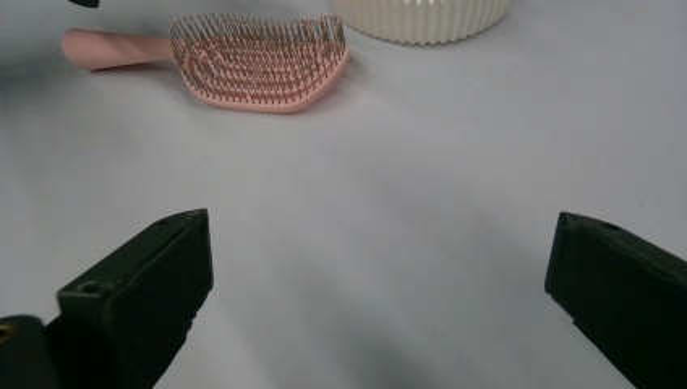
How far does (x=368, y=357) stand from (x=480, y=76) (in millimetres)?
178

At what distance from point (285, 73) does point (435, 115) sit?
0.097 meters

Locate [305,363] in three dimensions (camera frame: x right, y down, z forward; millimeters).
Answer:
(-15, 66, 137)

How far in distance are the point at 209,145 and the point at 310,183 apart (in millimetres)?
74

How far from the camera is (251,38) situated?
25.2cm

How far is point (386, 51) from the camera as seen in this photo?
248mm

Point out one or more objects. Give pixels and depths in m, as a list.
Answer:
- hairbrush (251, 62): 0.237 m
- basket (422, 17): 0.227 m

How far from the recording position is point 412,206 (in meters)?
0.172

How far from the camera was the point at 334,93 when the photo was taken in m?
0.229

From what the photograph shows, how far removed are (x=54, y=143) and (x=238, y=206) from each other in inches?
6.27

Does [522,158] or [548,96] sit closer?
[522,158]

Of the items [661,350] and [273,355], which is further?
[273,355]

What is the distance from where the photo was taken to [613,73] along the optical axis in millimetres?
207

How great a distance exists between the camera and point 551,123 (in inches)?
7.50

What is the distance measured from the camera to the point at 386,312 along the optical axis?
14.4 cm

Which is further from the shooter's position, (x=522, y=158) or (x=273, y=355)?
(x=522, y=158)

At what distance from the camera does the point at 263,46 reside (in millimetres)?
245

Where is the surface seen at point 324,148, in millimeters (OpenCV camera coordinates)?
(-10, -26, 202)
